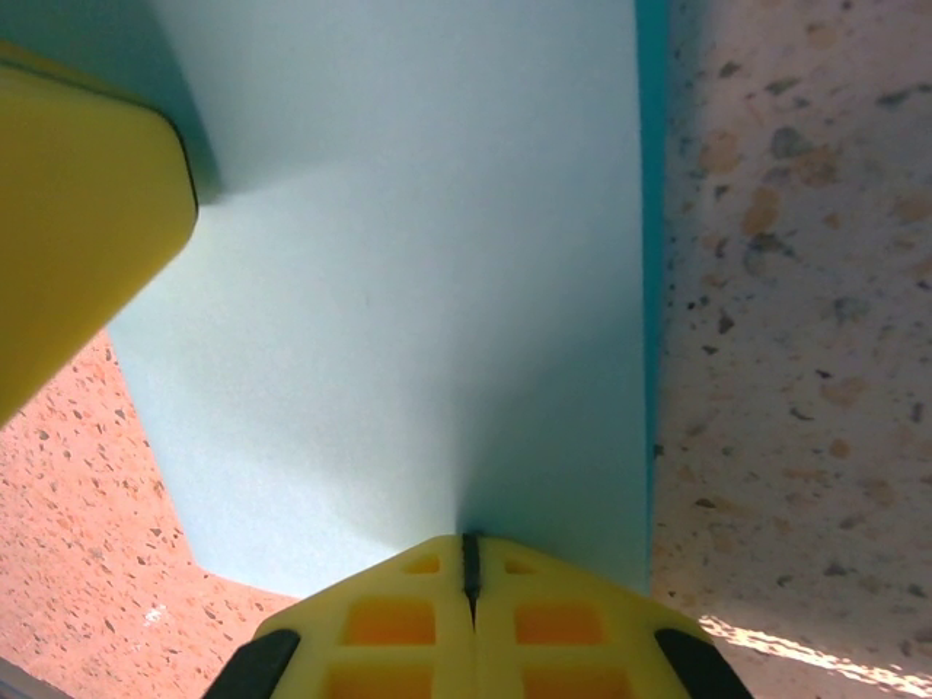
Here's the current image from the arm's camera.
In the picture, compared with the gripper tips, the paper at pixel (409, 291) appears higher.
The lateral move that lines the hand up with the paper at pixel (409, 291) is 9 millimeters to the left.
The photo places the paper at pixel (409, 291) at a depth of 76 millimeters.
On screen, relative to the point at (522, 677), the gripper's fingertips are higher.
